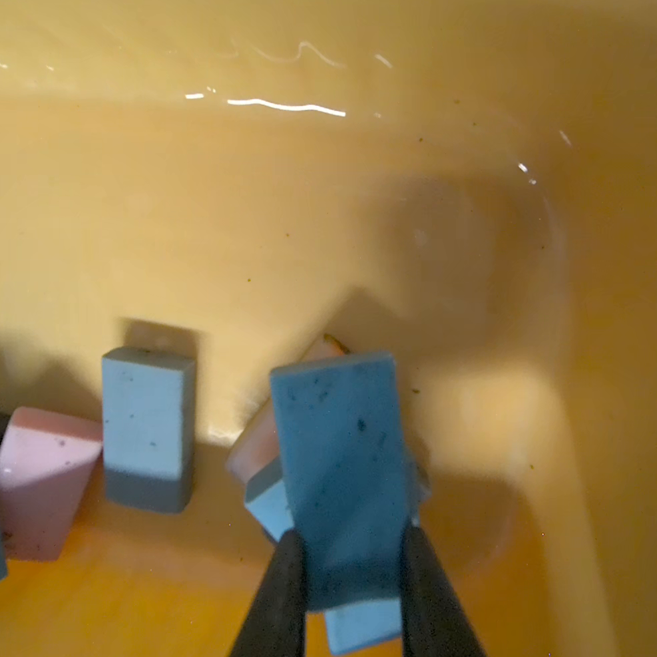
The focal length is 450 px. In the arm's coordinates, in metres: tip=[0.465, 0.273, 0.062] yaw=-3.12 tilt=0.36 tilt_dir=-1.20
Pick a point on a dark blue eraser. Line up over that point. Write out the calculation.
Dark blue eraser: pixel (337, 450)
Going straight down, the gripper lands at: (343, 545)
Error right in the image ~ -0.001 m
Error up in the image ~ 0.023 m
Image right, in the arm's axes = (cos(yaw), sin(yaw)) = (cos(-3.12), sin(-3.12)) = (-1.000, -0.022)
Image up, in the arm's axes = (-sin(yaw), cos(yaw)) = (0.022, -1.000)
Move = error right * image right + error up * image up = -0.001 * (-1.000, -0.022) + 0.023 * (0.022, -1.000) = (0.002, -0.023) m
New position = tip + move = (0.465, 0.273) + (0.002, -0.023) = (0.467, 0.250) m
Length of the move = sqrt(0.002**2 + (-0.023)**2) = 0.023 m
Already lined up (within 0.02 m)? 0.023 >= 0.02, so no
